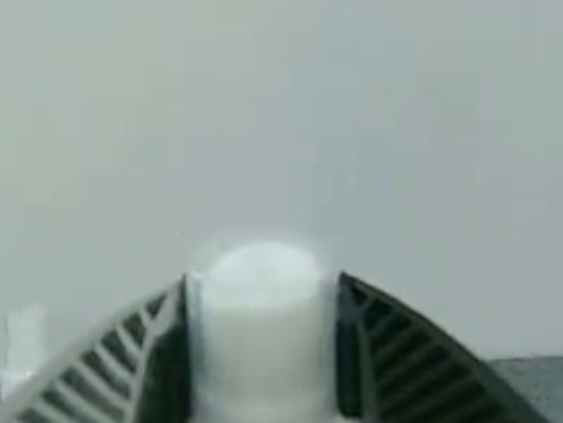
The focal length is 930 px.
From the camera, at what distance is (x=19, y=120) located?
51.1 centimetres

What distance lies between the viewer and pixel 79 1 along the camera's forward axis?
1.623ft

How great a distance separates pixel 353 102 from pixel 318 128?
0.091ft

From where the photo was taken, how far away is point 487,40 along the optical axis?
58.8cm

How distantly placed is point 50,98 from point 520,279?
0.36 m

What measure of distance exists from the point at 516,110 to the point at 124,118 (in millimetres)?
263

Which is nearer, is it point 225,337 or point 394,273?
point 225,337

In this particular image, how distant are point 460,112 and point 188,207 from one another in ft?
0.62

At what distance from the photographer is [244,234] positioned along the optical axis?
588 mm

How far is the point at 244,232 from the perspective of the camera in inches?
23.14

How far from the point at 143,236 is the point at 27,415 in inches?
18.50

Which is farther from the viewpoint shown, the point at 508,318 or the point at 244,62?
the point at 508,318

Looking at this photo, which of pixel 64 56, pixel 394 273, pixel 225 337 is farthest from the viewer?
pixel 394 273

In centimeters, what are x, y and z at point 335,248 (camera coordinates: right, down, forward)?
(3.5, 2.4, 61.6)

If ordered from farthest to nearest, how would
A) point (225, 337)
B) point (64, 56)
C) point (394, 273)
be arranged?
point (394, 273), point (64, 56), point (225, 337)

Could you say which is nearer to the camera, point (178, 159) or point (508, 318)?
point (178, 159)

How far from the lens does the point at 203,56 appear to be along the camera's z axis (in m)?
0.53

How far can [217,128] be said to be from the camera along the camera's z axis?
1.812 ft

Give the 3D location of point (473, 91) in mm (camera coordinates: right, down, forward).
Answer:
(126, -78, 601)

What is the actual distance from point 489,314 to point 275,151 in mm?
224

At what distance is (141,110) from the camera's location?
532 millimetres

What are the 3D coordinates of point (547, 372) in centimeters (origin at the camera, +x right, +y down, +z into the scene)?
(19.9, 12.0, 70.1)

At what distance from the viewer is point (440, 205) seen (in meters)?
0.63
